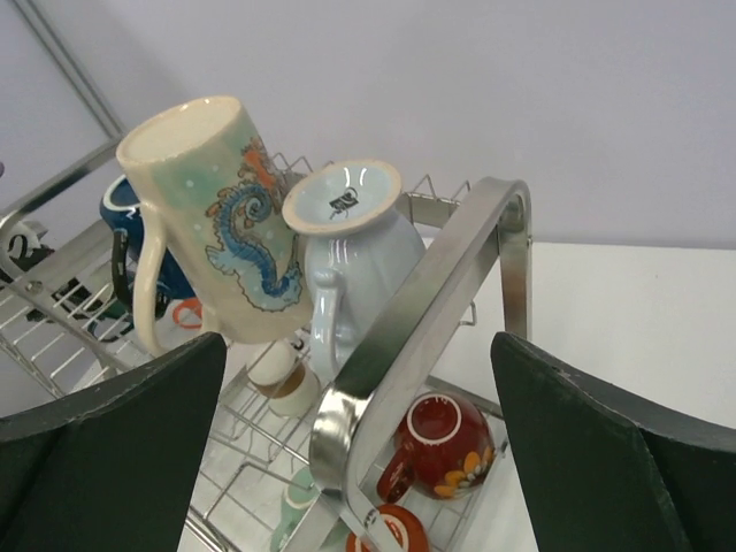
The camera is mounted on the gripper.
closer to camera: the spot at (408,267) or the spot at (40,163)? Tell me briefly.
Pretty sure it's the spot at (408,267).
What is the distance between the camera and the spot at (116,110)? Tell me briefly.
It's about 34.6 inches away.
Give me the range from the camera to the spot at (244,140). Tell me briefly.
9.5 inches.
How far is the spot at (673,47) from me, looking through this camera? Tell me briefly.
The camera is 20.3 inches from the spot at (673,47).
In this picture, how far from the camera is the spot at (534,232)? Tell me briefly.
It's roughly 30.5 inches from the lens.
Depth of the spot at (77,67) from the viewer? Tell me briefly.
32.1 inches or so.
